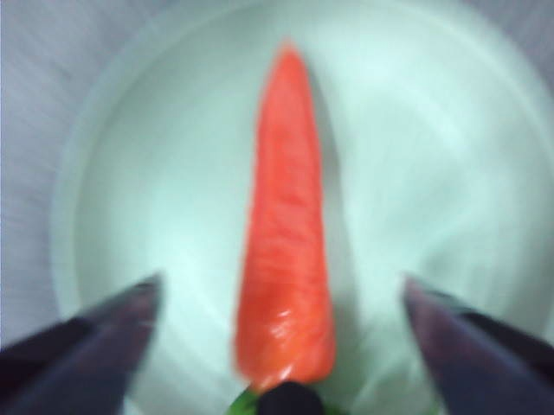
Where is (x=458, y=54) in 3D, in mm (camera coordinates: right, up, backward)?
(75, 66, -170)

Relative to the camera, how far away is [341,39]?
0.18 meters

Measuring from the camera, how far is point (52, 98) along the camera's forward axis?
0.20 meters

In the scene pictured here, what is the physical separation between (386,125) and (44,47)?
0.605 ft

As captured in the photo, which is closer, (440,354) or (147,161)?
(440,354)

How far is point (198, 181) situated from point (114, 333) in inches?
3.81

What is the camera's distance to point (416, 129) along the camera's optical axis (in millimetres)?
168

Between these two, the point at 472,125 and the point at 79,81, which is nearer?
the point at 472,125

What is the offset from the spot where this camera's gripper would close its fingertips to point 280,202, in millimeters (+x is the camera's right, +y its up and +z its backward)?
(-1, 27, -12)

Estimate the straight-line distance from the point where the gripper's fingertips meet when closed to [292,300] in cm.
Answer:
0.7

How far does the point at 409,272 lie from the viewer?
0.534 ft

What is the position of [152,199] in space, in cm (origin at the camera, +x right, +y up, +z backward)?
(-6.3, 0.3, -18.8)

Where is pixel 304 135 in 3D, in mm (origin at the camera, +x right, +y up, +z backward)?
(8, 28, -153)

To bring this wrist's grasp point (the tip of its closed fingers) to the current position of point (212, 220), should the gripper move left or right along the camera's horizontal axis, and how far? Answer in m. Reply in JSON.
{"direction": "left", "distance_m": 0.033}

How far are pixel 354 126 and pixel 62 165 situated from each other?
0.15 meters

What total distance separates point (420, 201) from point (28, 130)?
0.20 metres

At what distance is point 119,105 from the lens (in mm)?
197

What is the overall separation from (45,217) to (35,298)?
40 millimetres

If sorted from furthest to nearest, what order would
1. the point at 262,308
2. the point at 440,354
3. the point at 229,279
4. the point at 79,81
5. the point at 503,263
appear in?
the point at 79,81 → the point at 229,279 → the point at 503,263 → the point at 262,308 → the point at 440,354

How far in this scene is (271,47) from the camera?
0.606 feet

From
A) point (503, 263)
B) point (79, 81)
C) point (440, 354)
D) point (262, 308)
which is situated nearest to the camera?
point (440, 354)

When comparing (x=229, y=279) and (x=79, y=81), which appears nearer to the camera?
(x=229, y=279)

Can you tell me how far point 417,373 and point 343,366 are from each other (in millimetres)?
30

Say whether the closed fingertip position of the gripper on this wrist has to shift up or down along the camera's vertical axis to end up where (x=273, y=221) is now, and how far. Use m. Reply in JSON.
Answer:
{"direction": "up", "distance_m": 0.020}

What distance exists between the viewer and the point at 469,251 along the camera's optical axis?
15.8 centimetres

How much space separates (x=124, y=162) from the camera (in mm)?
193

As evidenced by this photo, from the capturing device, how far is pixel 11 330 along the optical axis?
19.4 cm
